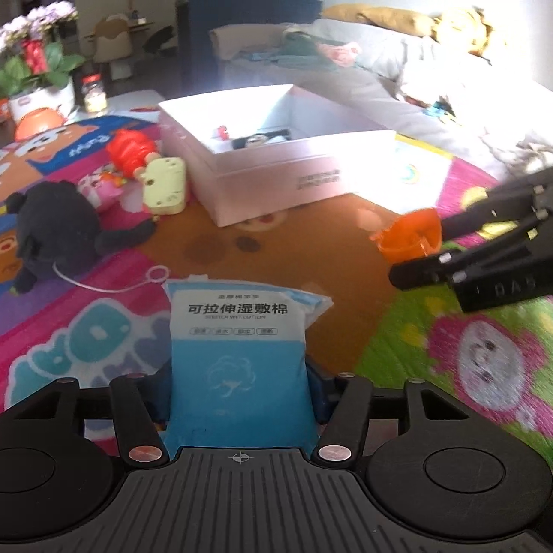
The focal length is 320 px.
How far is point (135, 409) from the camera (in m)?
0.077
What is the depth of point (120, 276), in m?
0.232
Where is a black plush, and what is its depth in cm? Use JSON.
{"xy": [58, 225], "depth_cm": 19.7}
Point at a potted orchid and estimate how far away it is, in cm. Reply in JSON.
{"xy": [34, 78], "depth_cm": 75.6}
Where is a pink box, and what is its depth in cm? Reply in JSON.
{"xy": [339, 151], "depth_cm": 26.1}
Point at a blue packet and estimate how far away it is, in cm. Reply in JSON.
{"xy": [239, 374], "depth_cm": 11.7}
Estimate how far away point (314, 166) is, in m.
0.261
